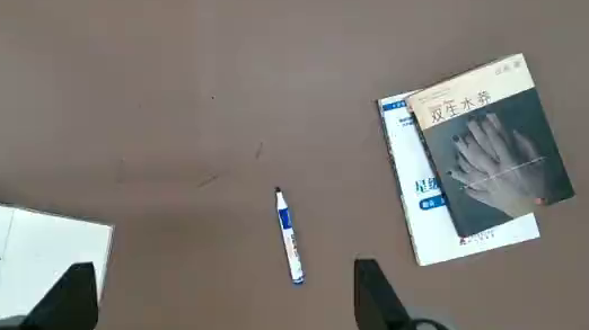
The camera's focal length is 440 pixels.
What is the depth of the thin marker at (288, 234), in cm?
60.4
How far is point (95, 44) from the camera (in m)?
0.614
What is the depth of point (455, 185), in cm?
58.8
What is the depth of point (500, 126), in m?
0.585
